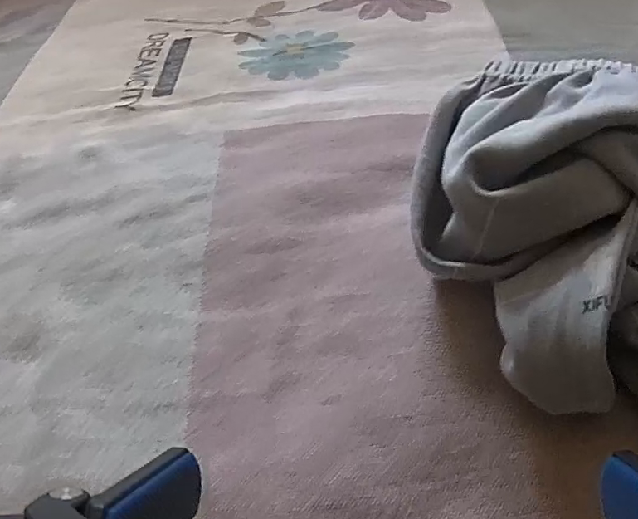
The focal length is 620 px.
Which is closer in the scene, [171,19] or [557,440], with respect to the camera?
[557,440]

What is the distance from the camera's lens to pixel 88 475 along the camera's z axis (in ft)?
0.690

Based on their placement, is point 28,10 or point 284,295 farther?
point 28,10

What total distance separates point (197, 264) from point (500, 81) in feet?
0.511

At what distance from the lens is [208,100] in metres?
0.360

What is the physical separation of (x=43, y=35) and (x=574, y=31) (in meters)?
0.415

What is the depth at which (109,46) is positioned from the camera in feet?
1.395

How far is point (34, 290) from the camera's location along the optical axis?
273 mm

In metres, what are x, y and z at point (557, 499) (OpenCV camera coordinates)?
(0.078, 0.080, 0.184)

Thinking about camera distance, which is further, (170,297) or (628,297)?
(170,297)

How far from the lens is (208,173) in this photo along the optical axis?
312mm

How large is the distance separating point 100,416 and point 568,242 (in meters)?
0.187

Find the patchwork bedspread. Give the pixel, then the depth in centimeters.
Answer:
(78, 215), 30.3 centimeters

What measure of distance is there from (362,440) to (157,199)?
163mm

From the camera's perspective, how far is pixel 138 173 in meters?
0.319

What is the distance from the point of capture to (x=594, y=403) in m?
0.182

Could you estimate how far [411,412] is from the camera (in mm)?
212

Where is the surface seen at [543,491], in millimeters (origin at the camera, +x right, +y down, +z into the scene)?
(74, 77, 187)
